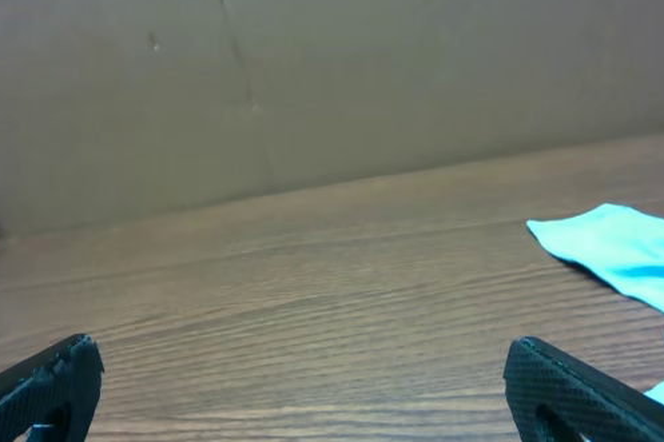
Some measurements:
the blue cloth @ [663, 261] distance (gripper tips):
373 millimetres.
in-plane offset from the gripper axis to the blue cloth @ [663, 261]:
Right: 282 millimetres, down: 112 millimetres.
